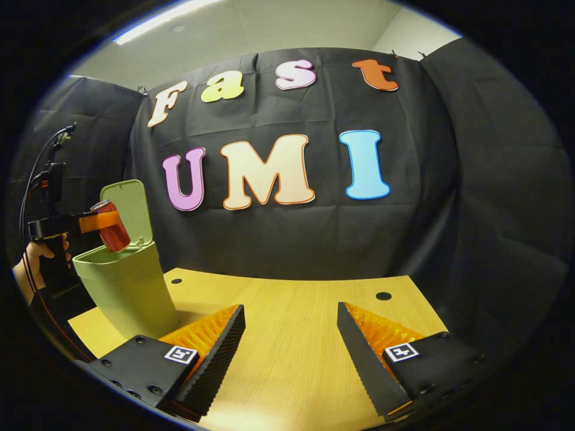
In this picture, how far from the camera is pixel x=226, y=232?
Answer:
0.761 metres
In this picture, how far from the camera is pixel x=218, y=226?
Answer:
0.765 metres
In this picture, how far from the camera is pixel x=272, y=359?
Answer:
0.305 metres
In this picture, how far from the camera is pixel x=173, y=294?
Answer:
0.568 metres
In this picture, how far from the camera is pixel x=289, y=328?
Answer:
0.421 metres
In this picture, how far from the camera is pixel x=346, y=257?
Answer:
0.668 metres
